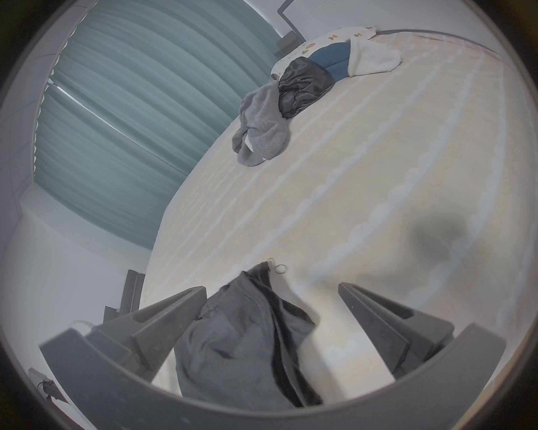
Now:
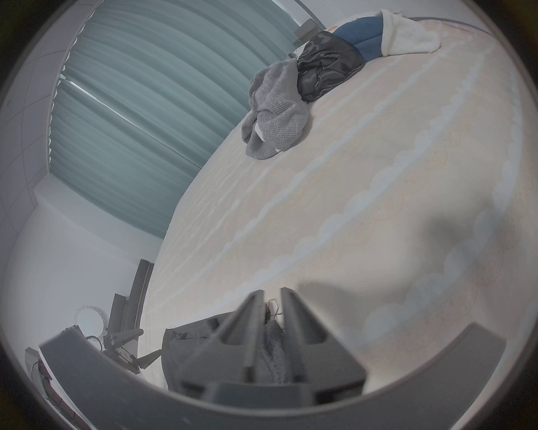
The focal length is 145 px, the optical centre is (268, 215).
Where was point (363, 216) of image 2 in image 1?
[320, 198]
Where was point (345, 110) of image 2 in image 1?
[313, 128]
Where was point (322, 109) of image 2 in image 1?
[298, 126]
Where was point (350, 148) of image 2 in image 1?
[314, 157]
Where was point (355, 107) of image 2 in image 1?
[321, 125]
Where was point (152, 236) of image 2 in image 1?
[138, 246]
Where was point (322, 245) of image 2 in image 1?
[297, 218]
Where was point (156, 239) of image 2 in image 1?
[143, 249]
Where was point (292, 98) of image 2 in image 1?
[275, 119]
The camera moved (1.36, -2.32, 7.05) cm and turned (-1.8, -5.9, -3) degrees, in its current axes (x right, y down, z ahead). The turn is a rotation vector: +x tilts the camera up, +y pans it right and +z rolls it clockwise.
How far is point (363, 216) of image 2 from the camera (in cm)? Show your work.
In image 1: (320, 198)
Lens distortion: too large to triangulate
Depth ≈ 9.6 cm
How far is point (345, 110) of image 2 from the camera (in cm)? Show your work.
In image 1: (313, 128)
Lens distortion: too large to triangulate
Depth ≈ 16.4 cm
